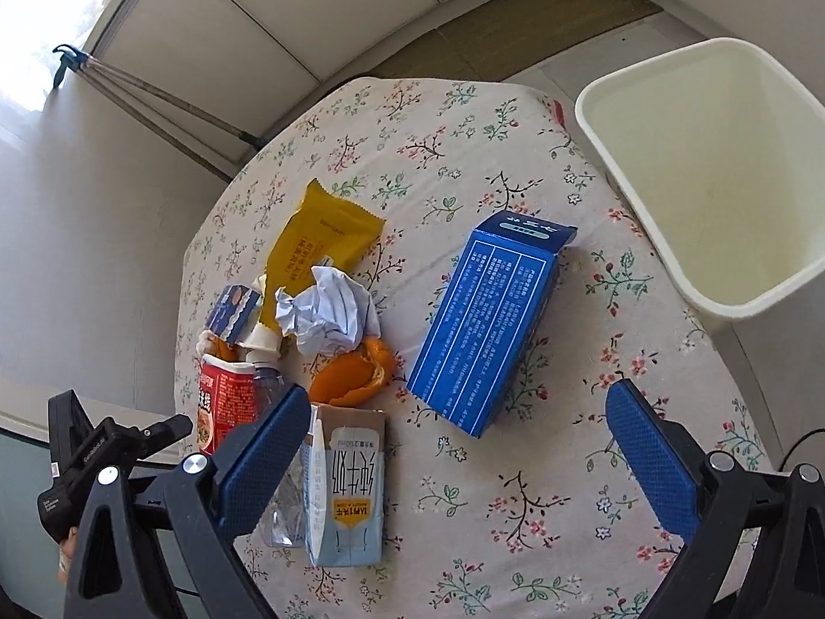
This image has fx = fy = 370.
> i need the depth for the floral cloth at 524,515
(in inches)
7.6 in
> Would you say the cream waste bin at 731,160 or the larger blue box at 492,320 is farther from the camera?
the cream waste bin
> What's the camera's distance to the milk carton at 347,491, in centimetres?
20.9 cm
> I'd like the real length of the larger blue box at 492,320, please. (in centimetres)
13.5 cm
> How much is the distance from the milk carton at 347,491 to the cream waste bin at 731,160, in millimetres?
529 mm
